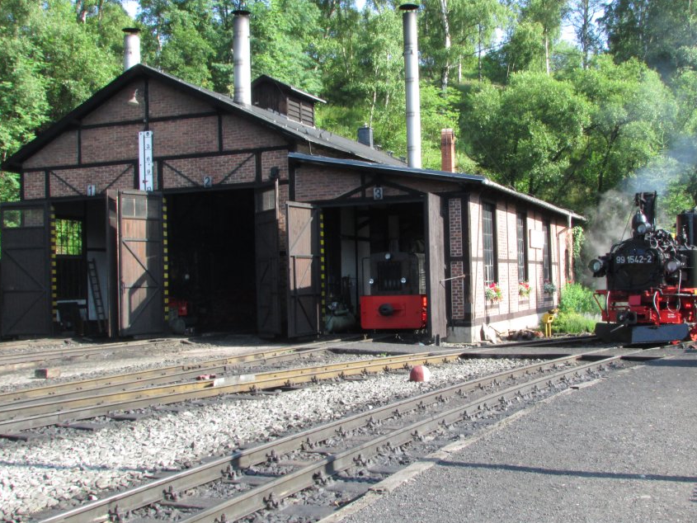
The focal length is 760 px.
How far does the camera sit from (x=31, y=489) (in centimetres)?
553

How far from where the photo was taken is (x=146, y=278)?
19266 millimetres

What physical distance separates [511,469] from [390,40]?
35543 millimetres

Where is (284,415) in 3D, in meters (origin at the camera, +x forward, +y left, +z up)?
(8.24, 0.69, -1.66)

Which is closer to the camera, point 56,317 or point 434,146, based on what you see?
point 56,317

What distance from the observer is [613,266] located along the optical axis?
1622 centimetres

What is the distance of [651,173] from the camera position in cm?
2965

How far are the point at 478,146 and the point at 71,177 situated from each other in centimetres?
1786

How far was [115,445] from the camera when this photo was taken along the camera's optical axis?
6.89 metres

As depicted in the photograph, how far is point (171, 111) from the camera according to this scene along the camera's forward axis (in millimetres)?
20515

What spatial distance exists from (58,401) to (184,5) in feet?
122

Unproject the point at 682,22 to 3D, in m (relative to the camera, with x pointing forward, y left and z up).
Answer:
(41.80, -18.60, 13.30)

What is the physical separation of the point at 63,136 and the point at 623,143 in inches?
843

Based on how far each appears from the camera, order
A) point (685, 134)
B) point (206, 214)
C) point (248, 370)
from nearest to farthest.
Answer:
point (248, 370), point (206, 214), point (685, 134)

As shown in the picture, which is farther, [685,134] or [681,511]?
[685,134]

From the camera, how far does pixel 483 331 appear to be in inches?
706

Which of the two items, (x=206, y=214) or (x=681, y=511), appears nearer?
(x=681, y=511)

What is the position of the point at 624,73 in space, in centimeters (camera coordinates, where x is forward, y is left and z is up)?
(3484, -1280, 873)

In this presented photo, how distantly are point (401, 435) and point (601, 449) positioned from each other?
1735mm

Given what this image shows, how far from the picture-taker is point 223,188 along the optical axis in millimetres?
19821

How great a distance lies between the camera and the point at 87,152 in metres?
21.3

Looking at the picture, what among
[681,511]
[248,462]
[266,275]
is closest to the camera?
[681,511]

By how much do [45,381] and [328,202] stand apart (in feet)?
27.7
